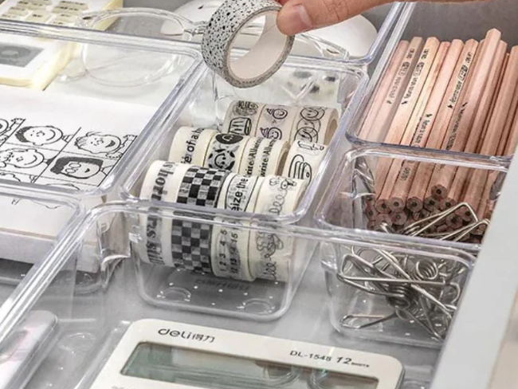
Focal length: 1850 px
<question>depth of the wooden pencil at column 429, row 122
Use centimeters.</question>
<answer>The depth is 90.2 cm.</answer>
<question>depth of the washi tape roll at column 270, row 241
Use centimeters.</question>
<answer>The depth is 80.1 cm.</answer>
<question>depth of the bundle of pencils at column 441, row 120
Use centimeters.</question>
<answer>The depth is 90.4 cm.</answer>
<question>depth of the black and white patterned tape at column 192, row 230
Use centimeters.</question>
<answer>The depth is 80.1 cm.</answer>
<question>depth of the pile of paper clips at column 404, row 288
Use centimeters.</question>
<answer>The depth is 78.6 cm.</answer>
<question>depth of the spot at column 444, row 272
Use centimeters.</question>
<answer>The depth is 77.1 cm.</answer>
